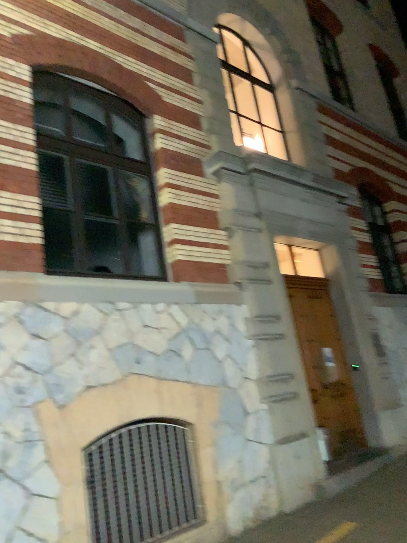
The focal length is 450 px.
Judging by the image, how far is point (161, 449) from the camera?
4535 mm

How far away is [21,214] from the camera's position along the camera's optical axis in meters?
4.32

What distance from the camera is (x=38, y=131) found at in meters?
4.66

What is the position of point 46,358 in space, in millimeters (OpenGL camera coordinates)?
(-1360, -809, -3949)

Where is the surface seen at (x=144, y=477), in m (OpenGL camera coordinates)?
(-0.56, -2.01, -4.31)

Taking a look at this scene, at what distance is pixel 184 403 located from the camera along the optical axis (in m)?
4.80

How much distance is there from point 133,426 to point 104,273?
5.13 ft

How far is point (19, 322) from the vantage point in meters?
3.88

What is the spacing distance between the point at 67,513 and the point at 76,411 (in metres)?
0.79

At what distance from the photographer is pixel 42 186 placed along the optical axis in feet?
14.9

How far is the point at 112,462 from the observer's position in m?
4.18

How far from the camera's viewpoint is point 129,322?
15.3 feet

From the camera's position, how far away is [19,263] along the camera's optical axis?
4156 mm

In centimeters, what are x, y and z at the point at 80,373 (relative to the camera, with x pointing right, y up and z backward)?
(-111, -98, -412)
